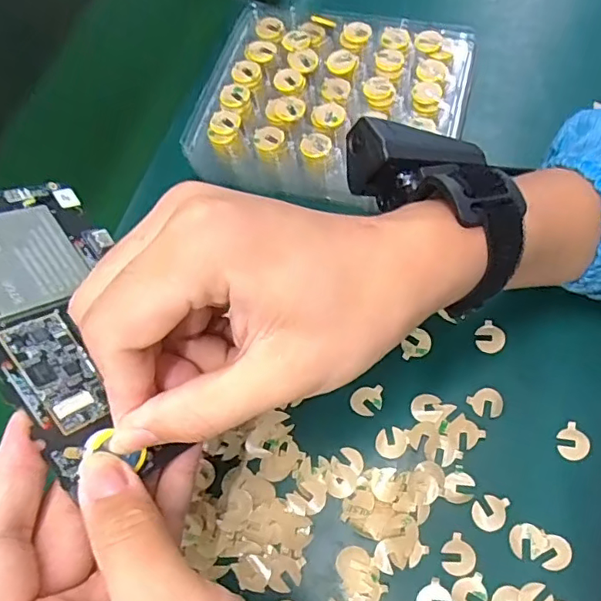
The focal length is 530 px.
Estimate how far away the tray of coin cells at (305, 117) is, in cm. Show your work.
Endpoints: (199, 96), (461, 131)
True span ≈ 18.4 cm
Span in the image = √((461 - 199)² + (131 - 96)²) = 264 px
Depth = focal length × true span / span in the image = 530 × 18.4 / 264 = 36.9 cm
